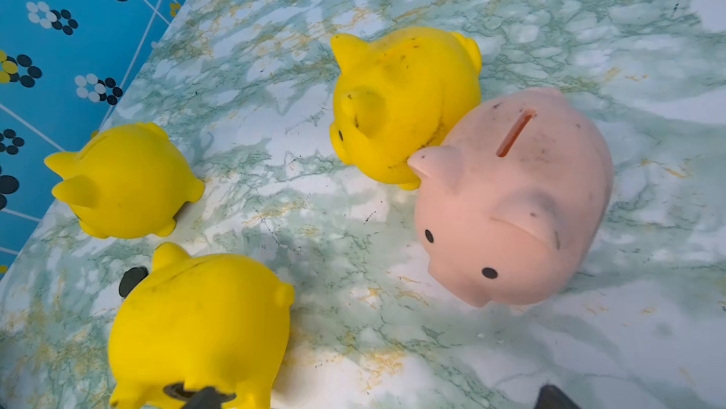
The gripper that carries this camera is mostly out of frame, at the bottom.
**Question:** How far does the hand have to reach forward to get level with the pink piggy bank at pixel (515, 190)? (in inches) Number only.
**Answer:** 3.3

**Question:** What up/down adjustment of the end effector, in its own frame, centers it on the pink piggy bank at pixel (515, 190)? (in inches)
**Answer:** up 1.0

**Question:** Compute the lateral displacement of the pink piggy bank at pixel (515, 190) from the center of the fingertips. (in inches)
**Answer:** right 2.6

